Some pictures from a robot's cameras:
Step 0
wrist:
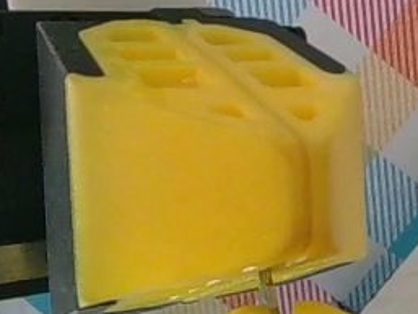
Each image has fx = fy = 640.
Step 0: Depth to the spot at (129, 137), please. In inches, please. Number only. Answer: 3.5
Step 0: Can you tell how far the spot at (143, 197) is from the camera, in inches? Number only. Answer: 3.4
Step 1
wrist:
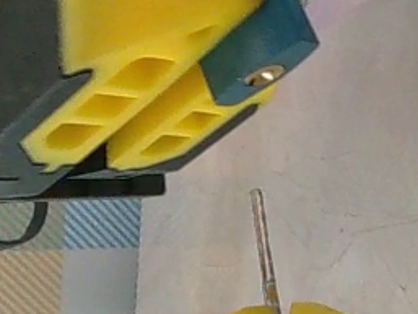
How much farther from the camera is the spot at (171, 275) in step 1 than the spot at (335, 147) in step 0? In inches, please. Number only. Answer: 19.0
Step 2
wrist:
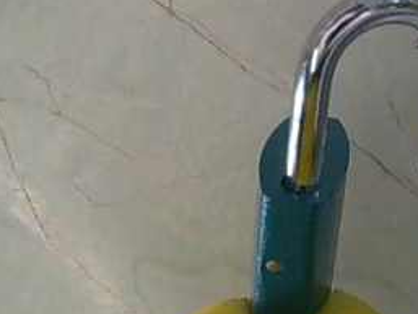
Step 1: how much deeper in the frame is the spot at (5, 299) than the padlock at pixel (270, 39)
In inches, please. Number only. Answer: 25.6
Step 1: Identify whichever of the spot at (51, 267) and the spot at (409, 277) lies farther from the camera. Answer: spot at (51, 267)
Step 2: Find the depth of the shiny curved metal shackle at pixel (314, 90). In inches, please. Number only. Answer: 2.9
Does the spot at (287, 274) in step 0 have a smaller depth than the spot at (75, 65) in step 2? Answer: yes
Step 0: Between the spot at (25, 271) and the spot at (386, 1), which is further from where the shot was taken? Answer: spot at (386, 1)
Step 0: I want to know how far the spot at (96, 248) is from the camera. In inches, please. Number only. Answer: 3.6
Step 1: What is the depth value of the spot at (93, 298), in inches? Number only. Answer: 31.2
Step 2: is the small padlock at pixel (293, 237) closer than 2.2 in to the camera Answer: no
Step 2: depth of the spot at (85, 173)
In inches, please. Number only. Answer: 5.0
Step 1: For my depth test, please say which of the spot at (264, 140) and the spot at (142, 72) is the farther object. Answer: spot at (264, 140)
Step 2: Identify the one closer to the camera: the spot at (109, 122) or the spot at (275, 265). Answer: spot at (275, 265)
